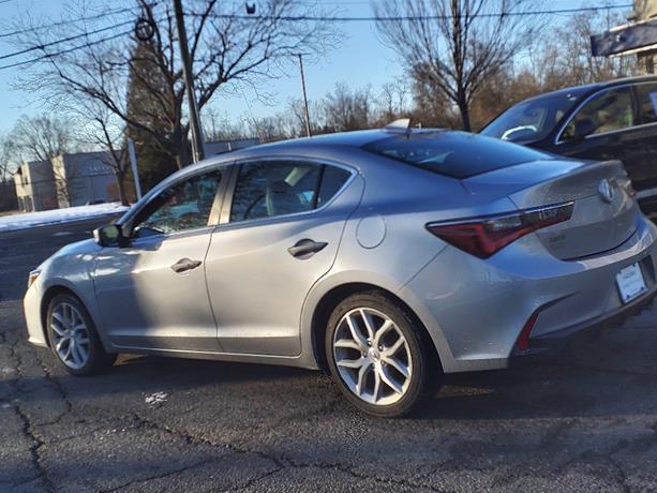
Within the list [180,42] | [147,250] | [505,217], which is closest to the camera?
[505,217]

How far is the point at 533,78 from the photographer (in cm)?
4460

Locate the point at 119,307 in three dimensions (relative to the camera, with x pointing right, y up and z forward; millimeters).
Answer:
(-1472, -427, 4674)

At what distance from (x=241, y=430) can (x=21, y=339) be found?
387 centimetres

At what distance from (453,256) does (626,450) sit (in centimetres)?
114

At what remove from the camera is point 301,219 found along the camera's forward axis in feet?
12.1

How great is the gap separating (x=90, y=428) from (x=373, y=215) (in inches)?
88.0

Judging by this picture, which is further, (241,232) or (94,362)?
(94,362)

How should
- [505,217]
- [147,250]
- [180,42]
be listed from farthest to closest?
[180,42], [147,250], [505,217]

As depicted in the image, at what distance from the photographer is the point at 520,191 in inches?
126

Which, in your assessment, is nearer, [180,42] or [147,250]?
[147,250]

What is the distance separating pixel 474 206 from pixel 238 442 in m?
1.77

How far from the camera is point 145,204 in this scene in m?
4.67

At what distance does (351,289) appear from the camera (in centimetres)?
350

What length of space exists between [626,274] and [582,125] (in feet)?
12.1

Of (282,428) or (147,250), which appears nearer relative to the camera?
(282,428)

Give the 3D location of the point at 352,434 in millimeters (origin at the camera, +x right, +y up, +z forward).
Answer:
(123, -983, 3454)

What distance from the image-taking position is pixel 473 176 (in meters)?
3.42

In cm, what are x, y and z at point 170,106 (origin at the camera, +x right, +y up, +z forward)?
(-611, 543, 2573)

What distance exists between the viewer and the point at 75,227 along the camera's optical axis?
72.9ft

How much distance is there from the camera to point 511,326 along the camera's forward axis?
121 inches

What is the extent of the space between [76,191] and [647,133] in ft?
258

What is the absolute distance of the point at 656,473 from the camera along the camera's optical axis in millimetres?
2703
